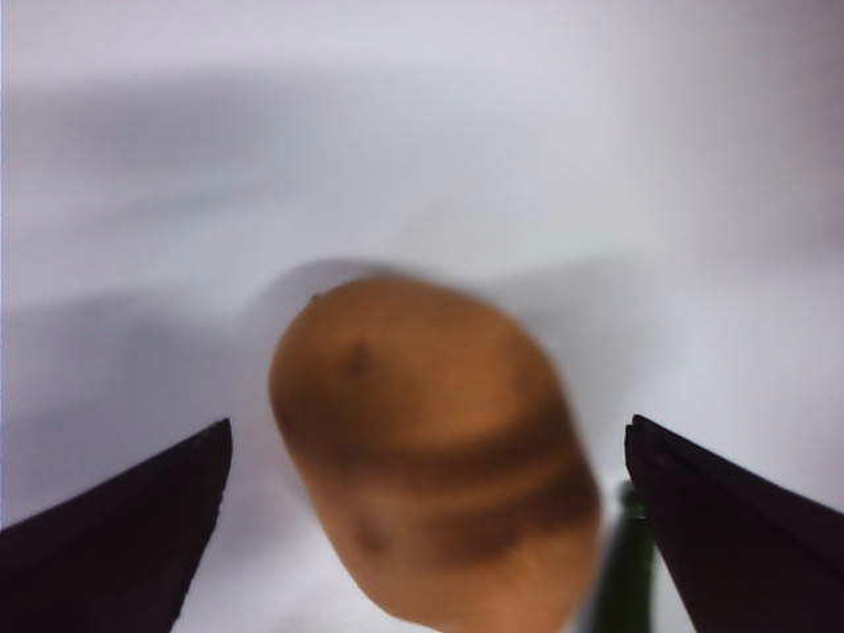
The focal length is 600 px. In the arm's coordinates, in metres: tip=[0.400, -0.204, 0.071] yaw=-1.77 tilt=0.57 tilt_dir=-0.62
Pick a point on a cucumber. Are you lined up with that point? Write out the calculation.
Cucumber: pixel (627, 567)
Spot straight below the gripper: (431, 438)
Gap right in the image ≈ 0.024 m
Gap up in the image ≈ -0.020 m
Image right, in the arm's axes = (cos(yaw), sin(yaw)) = (cos(-1.77), sin(-1.77)) = (-0.198, -0.980)
Image up, in the arm's axes = (-sin(yaw), cos(yaw)) = (0.980, -0.198)
Move = gap right * image right + gap up * image up = 0.024 * (-0.198, -0.980) + (-0.020) * (0.980, -0.198) = (-0.024, -0.020) m
New position = tip + move = (0.400, -0.204) + (-0.024, -0.020) = (0.376, -0.224) m
Distance to move = sqrt((-0.024)^2 + (-0.020)^2) = 0.031 m
Lined up (within 0.02 m)? 0.031 >= 0.02, so no
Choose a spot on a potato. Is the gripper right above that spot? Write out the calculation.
Potato: pixel (435, 455)
Spot straight below the gripper: (431, 438)
Gap right in the image ≈ -0.002 m
Gap up in the image ≈ -0.002 m
Image right, in the arm's axes = (cos(yaw), sin(yaw)) = (cos(-1.77), sin(-1.77)) = (-0.198, -0.980)
Image up, in the arm's axes = (-sin(yaw), cos(yaw)) = (0.980, -0.198)
Move = gap right * image right + gap up * image up = -0.002 * (-0.198, -0.980) + (-0.002) * (0.980, -0.198) = (-0.002, 0.002) m
New position = tip + move = (0.400, -0.204) + (-0.002, 0.002) = (0.398, -0.202) m
Distance to move = sqrt((-0.002)^2 + 0.002^2) = 0.003 m
Lined up (within 0.02 m)? 0.003 < 0.02, so yes
